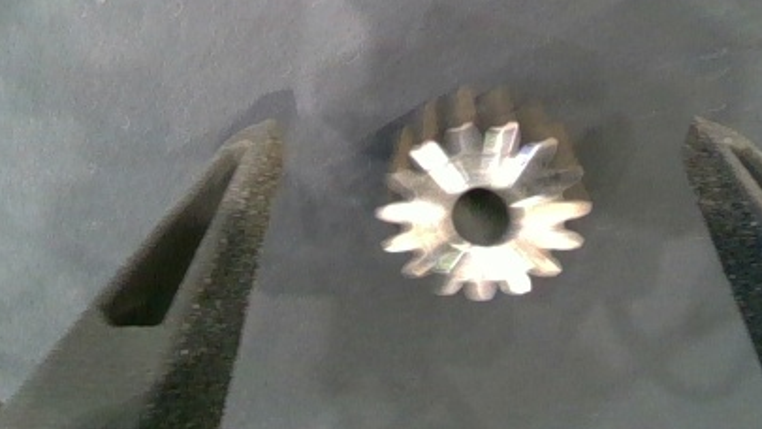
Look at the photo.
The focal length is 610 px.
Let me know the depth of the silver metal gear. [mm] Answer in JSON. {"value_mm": 128}
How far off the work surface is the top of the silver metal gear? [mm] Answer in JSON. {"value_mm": 27}
